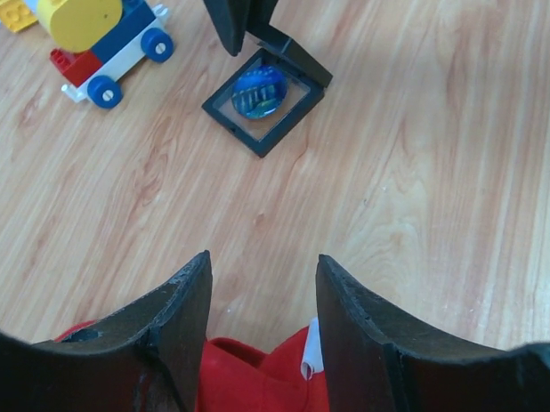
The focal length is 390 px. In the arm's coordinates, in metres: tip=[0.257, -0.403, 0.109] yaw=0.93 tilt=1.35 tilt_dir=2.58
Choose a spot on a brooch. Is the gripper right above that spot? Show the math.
Brooch: pixel (260, 91)
Spot straight below the gripper: (317, 311)
Gap right in the picture ≈ -0.028 m
Gap up in the picture ≈ 0.156 m
Picture right, in the arm's axes = (cos(yaw), sin(yaw)) = (cos(0.93), sin(0.93)) = (0.598, 0.802)
Picture up, in the arm's axes = (-sin(yaw), cos(yaw)) = (-0.802, 0.598)
Move = gap right × picture right + gap up × picture up = -0.028 × (0.598, 0.802) + 0.156 × (-0.802, 0.598) = (-0.142, 0.071) m
Goal = tip + move = (0.257, -0.403) + (-0.142, 0.071) = (0.115, -0.332) m
Distance to move = √((-0.142)² + 0.071²) = 0.159 m
Lined up (within 0.02 m)? 0.159 ≥ 0.02, so no
